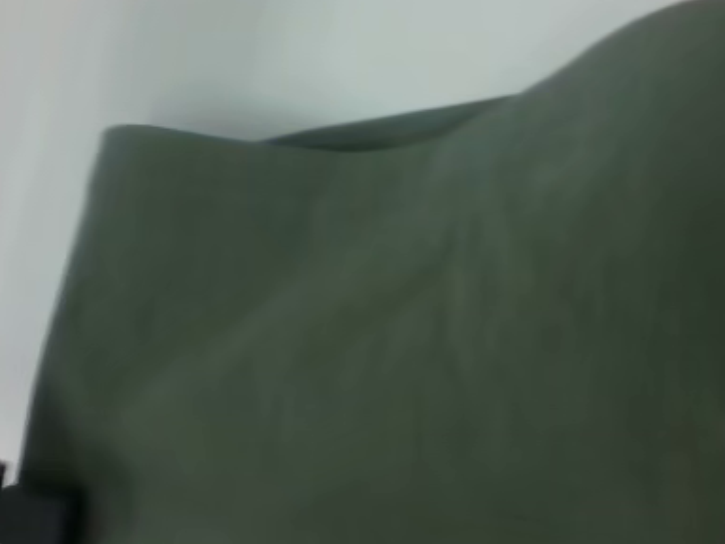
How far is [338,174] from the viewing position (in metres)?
0.301

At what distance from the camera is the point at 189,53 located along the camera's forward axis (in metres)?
0.367

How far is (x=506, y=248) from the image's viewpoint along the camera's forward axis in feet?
0.824

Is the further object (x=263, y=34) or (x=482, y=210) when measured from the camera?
(x=263, y=34)

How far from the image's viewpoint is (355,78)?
12.20 inches

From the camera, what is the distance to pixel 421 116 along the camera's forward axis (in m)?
0.283

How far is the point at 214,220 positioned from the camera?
0.331 m

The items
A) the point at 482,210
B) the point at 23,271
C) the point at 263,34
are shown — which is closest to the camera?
the point at 482,210

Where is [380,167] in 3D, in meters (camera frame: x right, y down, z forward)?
(0.005, -0.027, 0.289)

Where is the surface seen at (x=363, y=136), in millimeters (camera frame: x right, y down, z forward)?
(0, -35, 298)

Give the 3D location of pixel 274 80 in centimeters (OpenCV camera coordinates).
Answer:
(-2.6, -5.6, 33.4)

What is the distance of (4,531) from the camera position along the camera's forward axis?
33.0 cm

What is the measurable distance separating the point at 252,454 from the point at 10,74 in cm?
23.3

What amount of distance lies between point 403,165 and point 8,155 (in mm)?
217

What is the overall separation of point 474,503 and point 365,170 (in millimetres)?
91

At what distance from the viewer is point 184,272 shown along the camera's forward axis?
0.334 m

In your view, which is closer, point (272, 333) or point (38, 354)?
point (272, 333)

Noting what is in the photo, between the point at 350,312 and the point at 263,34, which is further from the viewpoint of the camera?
the point at 263,34

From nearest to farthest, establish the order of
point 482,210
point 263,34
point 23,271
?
point 482,210, point 263,34, point 23,271

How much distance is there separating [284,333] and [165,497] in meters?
0.060

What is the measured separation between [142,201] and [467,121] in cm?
12.4

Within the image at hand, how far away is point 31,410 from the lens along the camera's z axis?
0.373 metres

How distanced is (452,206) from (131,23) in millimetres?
180
